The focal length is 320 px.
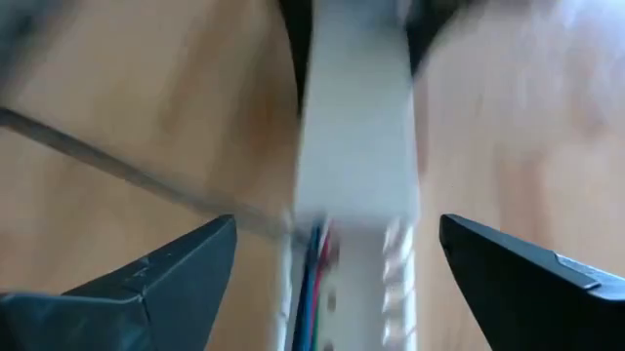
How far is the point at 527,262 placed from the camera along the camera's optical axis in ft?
0.229

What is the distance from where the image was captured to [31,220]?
0.561 ft

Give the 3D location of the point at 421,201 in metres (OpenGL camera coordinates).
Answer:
(0.066, -0.015, -0.192)

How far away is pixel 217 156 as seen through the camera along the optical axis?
0.640 ft

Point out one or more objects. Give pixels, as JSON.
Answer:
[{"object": "cables", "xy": [314, 268]}]

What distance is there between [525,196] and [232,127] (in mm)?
192

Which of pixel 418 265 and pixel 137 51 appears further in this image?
pixel 137 51

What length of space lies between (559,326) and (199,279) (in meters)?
0.079

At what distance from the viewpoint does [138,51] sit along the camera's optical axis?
0.737ft

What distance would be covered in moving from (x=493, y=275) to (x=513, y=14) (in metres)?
0.283

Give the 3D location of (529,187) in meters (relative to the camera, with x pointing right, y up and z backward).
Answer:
(0.140, -0.007, -0.202)

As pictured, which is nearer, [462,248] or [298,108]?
[462,248]

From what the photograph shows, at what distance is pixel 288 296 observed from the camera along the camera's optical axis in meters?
0.165

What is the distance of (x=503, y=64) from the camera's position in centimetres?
24.5

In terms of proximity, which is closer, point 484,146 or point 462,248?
point 462,248

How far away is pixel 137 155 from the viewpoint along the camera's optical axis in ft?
0.629

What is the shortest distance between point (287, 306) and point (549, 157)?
0.197 metres

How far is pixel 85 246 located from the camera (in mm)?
168
